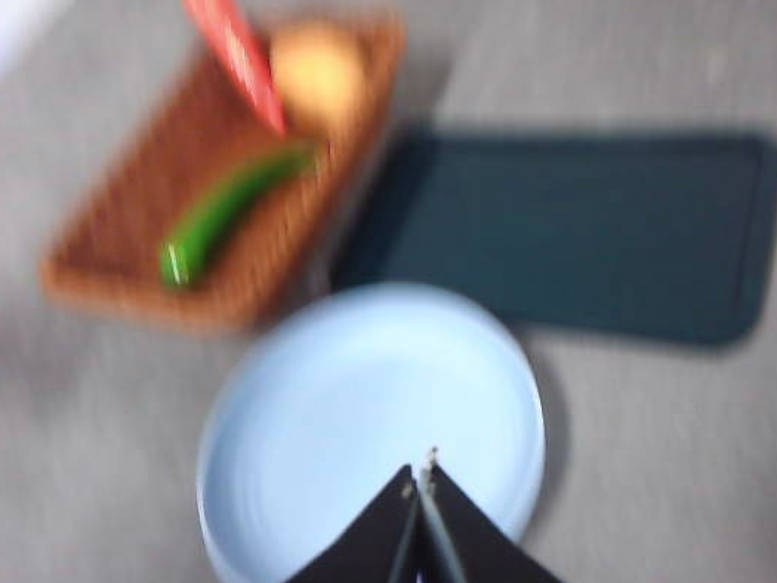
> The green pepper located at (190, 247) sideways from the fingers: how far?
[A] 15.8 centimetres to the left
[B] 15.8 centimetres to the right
A
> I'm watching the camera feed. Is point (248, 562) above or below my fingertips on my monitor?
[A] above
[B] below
B
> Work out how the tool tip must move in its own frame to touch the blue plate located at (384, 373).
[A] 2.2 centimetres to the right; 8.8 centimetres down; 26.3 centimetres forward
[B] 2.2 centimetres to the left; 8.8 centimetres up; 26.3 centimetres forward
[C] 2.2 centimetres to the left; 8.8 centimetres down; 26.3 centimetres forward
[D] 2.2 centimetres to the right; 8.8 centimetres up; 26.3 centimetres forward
C
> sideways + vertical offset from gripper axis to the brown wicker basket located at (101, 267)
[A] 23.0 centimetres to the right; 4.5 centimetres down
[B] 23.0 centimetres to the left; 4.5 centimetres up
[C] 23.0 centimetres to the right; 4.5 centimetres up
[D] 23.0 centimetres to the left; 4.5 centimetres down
D
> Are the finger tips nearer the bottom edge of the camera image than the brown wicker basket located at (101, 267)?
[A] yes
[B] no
A
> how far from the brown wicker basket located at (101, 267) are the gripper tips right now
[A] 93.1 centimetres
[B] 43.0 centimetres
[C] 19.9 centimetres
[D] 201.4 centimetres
B
